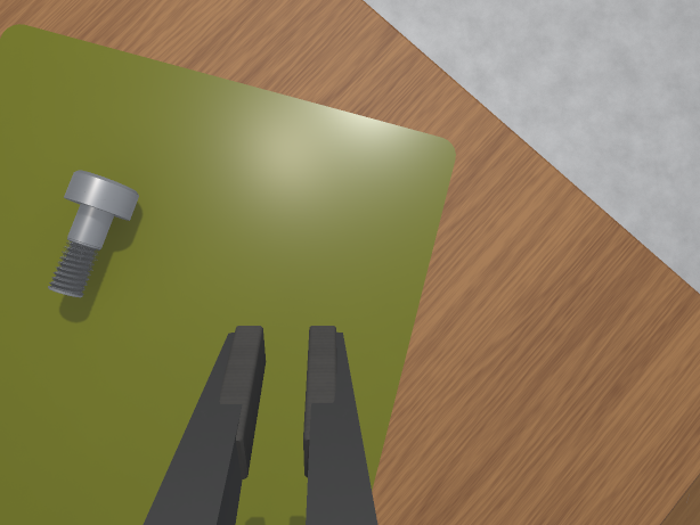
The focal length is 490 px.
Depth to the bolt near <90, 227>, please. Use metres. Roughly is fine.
0.23
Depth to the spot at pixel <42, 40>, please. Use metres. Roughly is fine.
0.27
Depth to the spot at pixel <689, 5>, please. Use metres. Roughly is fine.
1.13
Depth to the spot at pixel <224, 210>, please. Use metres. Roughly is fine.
0.26
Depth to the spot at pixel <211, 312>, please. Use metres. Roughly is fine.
0.25
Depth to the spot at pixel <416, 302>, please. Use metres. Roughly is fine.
0.26
